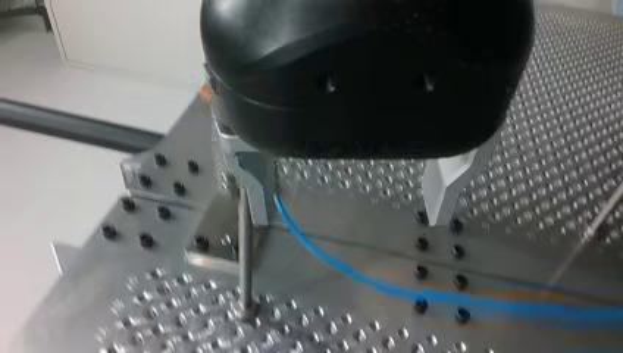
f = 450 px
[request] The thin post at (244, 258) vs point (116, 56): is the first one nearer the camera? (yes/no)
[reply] Yes.
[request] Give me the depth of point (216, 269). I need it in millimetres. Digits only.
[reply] 334
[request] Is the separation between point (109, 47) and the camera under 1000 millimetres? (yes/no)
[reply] No.
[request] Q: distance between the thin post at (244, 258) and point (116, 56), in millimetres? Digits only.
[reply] 1715
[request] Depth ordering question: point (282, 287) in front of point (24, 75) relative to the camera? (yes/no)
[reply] Yes.
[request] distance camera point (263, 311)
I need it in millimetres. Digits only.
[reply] 314
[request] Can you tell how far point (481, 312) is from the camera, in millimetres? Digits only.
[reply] 333
